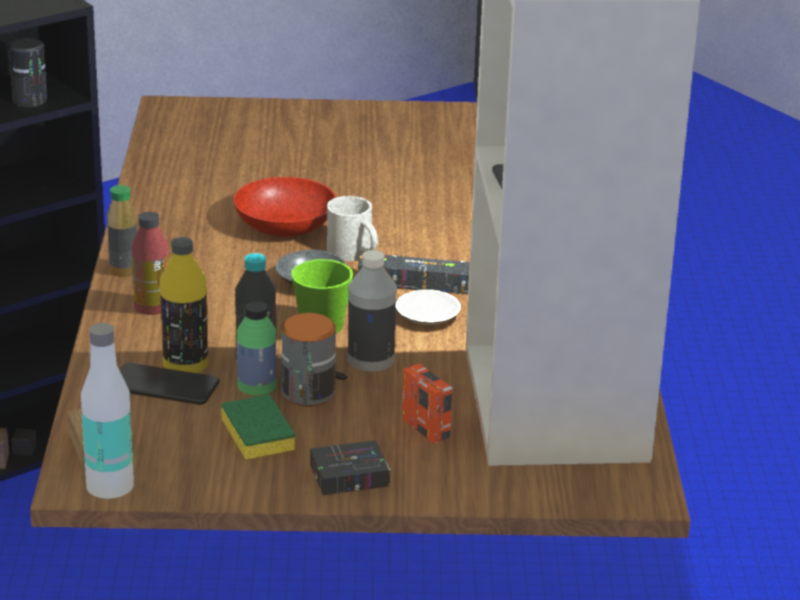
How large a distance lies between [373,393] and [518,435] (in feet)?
0.85

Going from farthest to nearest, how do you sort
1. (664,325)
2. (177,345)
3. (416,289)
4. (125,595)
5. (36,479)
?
(36,479)
(125,595)
(416,289)
(177,345)
(664,325)

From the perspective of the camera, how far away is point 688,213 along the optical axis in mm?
5352

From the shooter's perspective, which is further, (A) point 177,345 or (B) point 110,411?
(A) point 177,345

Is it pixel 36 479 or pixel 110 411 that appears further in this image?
pixel 36 479

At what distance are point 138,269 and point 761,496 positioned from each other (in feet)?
5.84

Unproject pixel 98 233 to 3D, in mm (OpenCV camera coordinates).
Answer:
(-615, -136, 4048)

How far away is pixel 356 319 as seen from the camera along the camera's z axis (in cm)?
277.8

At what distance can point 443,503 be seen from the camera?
2531 millimetres

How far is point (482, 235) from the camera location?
9.060ft

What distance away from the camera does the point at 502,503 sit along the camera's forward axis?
8.315 feet

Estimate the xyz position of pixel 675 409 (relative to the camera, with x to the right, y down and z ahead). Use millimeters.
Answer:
(622, 247, 4479)

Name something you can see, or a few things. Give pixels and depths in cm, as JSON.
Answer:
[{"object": "box", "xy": [349, 467], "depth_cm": 254.8}, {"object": "cup", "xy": [322, 289], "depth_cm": 283.9}]

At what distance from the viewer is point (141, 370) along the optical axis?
9.122 feet

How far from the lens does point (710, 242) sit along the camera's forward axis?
17.079 feet

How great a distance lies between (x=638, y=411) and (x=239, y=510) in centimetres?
53.3

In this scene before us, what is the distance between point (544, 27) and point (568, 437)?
1.884 ft

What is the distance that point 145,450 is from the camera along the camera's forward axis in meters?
2.62
